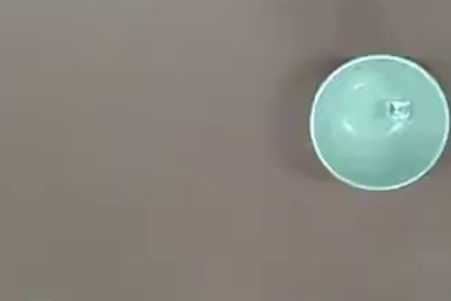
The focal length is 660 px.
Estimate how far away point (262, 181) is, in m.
0.639
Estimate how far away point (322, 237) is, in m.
0.647
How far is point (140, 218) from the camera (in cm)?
64.7
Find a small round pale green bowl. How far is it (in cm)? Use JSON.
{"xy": [380, 113], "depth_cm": 61.4}
